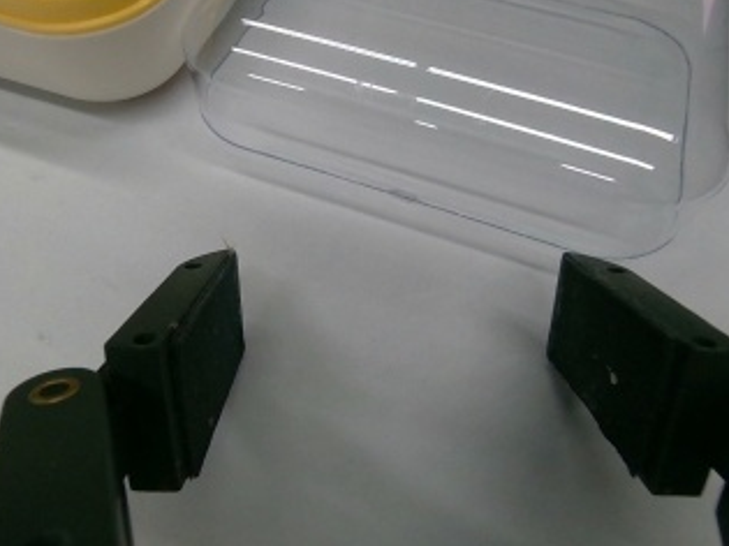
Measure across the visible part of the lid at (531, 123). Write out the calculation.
Physical size ≈ 14.2 cm
Edge pixels: (209, 123), (725, 123)
Apparent size = 725 - 209 = 516 px
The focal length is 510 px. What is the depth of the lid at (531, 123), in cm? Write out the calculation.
Depth = focal length × physical size / apparent size = 510 × 14.2 / 516 = 14.0 cm
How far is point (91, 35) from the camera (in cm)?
11.1
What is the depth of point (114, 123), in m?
0.14
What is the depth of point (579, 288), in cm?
8.3
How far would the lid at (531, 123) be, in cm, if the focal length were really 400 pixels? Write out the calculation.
Depth = focal length × physical size / apparent size = 400 × 14.2 / 516 = 11.0 cm
